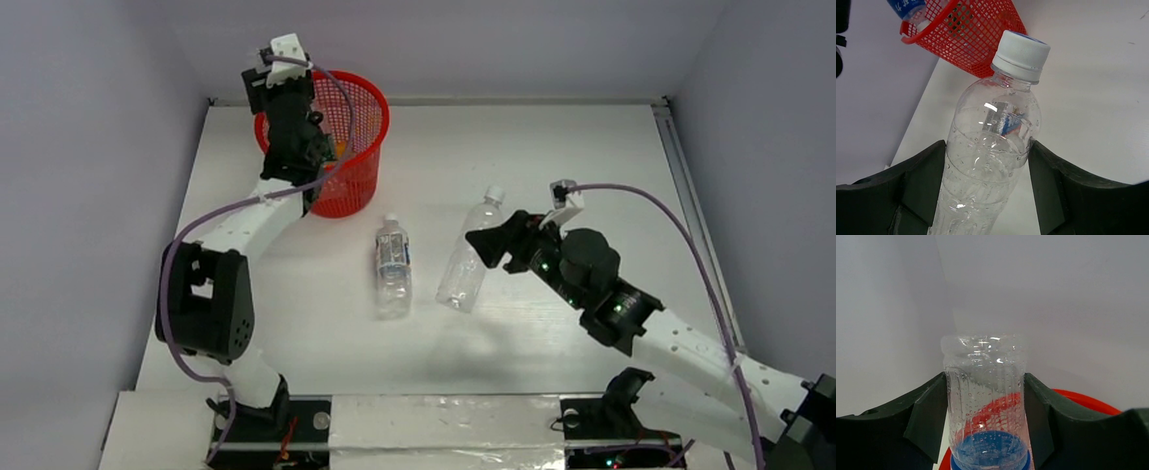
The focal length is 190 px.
- Could you check which is nearer to the camera, the surface at (896, 450) or the blue-labelled bottle at pixel (984, 376)?
- That's the surface at (896, 450).
- Depth estimate for the surface at (1063, 344), please.
- Maybe 40.9 centimeters.
- I'm trying to figure out if the surface at (969, 339) or the surface at (880, 301) is closer to the camera. Which?
- Looks like the surface at (969, 339).
- farther from camera: the surface at (1088, 399) or the surface at (1073, 378)?
- That's the surface at (1073, 378).
- Compute the depth of the surface at (889, 360) in camera coordinates.
- 39.6 centimeters from the camera.
- Find the real distance, not the image one, between the surface at (896, 450) and the blue-labelled bottle at pixel (984, 376).
- Somewhere around 8.6 centimeters.
